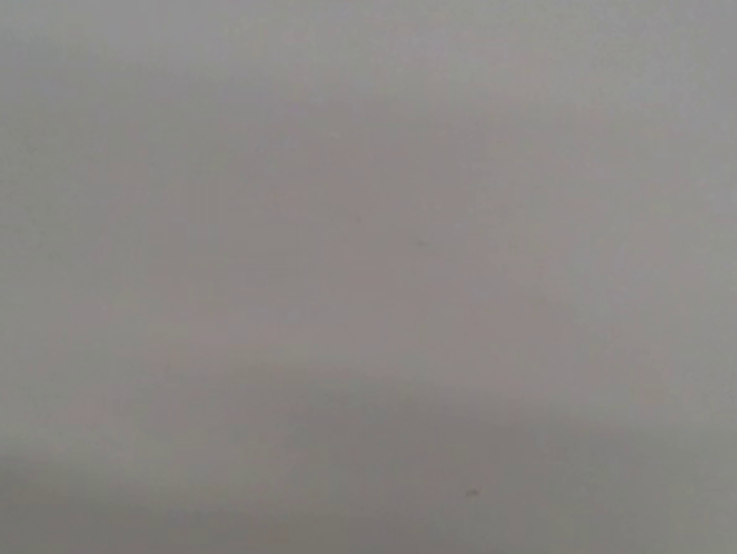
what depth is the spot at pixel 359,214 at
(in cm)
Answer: ~20.1 cm
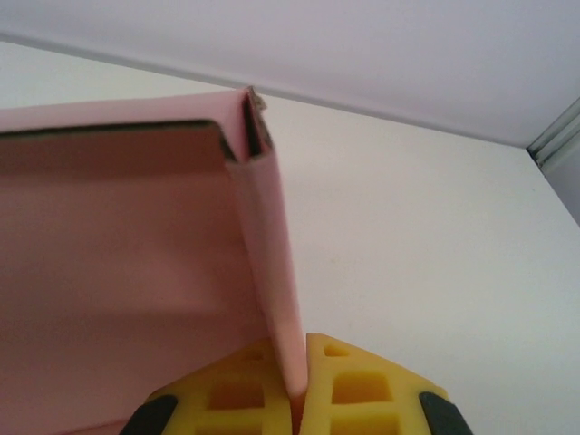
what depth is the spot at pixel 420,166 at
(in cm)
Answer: ~44.9 cm
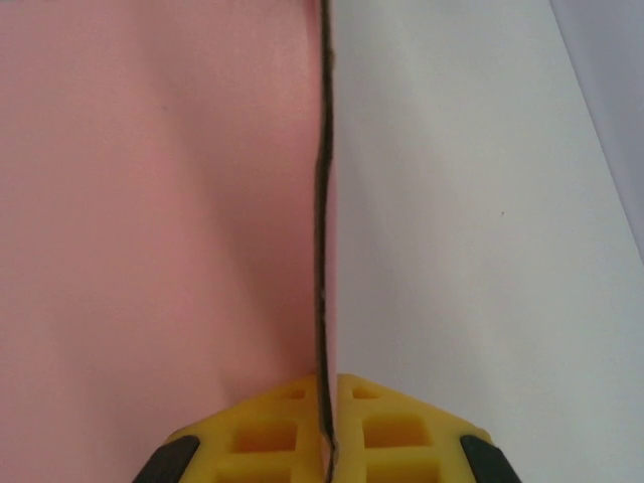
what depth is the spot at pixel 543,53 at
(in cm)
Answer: ~33.2 cm
